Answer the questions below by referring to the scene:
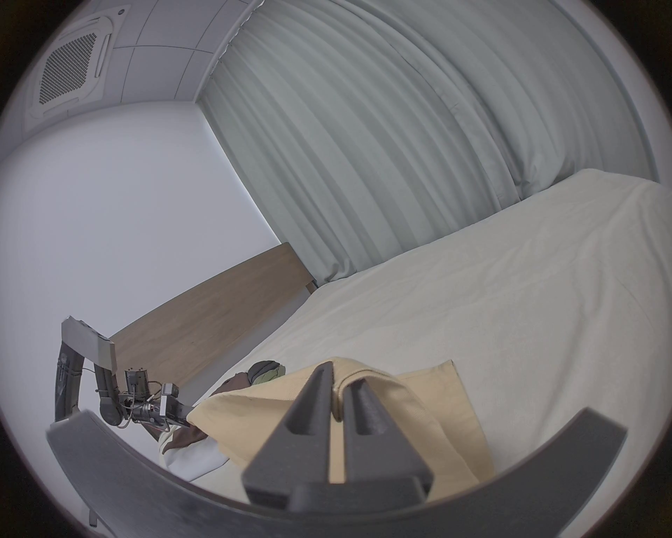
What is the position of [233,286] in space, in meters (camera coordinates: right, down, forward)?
(-0.638, 0.107, 1.054)

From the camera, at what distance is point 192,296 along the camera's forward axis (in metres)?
0.86

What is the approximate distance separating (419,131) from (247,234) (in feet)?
4.40

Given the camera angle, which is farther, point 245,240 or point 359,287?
point 245,240

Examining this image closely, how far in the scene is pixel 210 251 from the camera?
3.573 feet

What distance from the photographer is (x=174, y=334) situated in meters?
0.71

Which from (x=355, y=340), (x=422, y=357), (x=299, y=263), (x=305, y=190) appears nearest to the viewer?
(x=422, y=357)

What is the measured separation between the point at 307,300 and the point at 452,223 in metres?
1.05

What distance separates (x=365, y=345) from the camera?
0.45 meters

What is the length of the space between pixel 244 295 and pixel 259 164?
101.5 cm

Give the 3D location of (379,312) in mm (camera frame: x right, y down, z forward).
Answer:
(145, 141, 579)

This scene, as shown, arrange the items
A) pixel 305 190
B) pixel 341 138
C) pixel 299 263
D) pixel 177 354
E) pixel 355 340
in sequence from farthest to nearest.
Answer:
pixel 299 263
pixel 305 190
pixel 341 138
pixel 177 354
pixel 355 340

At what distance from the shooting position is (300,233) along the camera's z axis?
135.3 cm

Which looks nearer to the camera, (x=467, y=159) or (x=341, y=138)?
(x=467, y=159)

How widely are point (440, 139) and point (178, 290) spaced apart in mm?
1668

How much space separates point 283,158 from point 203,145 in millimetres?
892

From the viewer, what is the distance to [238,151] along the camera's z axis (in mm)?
1266

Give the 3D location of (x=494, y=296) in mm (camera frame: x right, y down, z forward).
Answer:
(346, 59, 312)

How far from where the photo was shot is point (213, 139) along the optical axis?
1313mm

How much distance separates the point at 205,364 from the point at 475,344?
3.641 ft

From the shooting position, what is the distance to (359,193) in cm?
105.5

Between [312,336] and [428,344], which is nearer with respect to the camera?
[428,344]

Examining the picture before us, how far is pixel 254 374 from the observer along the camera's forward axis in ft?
1.70
